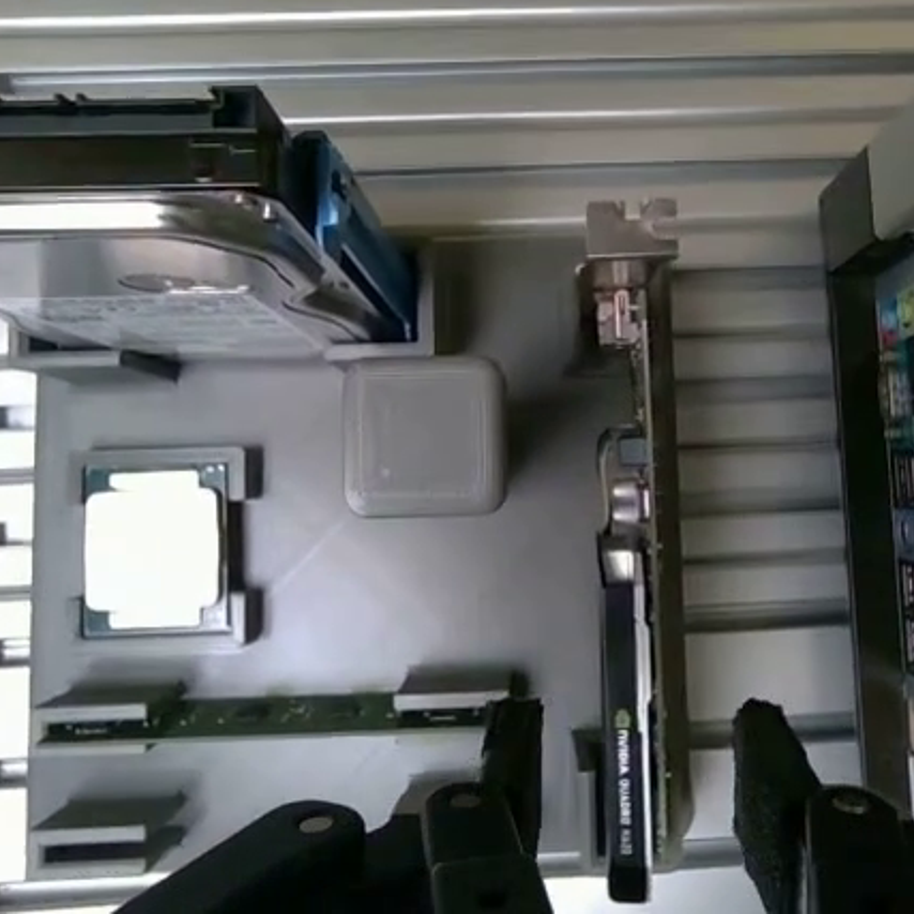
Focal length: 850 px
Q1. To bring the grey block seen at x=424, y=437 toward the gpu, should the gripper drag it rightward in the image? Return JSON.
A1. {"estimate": "yes"}

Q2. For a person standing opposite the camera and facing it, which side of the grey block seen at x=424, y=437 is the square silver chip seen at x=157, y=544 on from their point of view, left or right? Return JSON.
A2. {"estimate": "right"}

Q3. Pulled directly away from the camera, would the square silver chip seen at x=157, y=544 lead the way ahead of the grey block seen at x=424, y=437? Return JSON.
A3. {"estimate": "yes"}

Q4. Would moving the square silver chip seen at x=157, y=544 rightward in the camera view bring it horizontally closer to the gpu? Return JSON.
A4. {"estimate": "yes"}

